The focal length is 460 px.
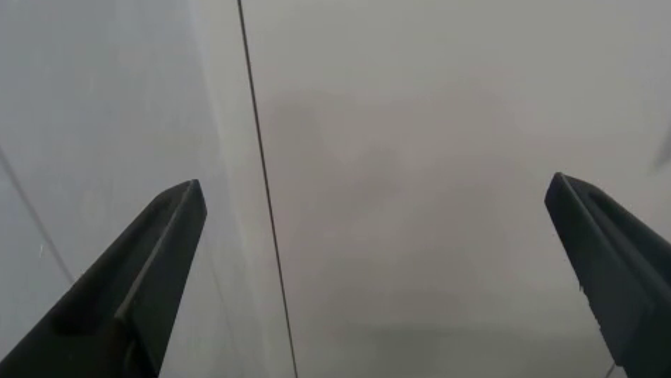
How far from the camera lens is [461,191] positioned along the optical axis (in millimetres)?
397

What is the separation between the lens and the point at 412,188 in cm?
39.7

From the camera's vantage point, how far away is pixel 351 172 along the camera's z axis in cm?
39.0

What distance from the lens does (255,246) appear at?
1.474ft

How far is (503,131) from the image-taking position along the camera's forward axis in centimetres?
35.8

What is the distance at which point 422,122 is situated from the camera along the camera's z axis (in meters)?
0.36

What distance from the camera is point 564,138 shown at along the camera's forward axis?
1.178ft
